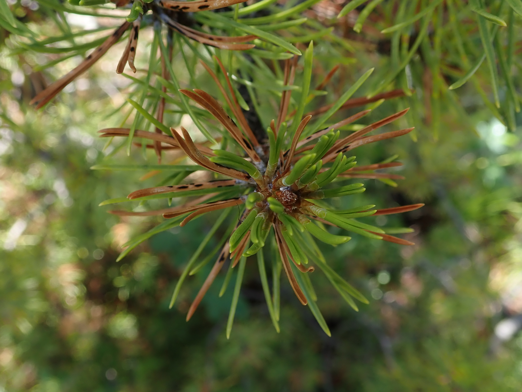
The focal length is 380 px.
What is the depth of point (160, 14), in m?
0.110
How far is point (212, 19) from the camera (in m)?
0.109
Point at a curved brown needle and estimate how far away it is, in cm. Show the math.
Location: (162, 98)
Edges: (158, 162), (169, 35)
Apparent span = √((169 − 158)² + (162 − 35)²) = 127 px
True span ≈ 3.9 cm
Depth = focal length × true span ÷ apparent span = 380 × 3.9 ÷ 127 = 11.7 cm
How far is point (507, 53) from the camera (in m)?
0.121
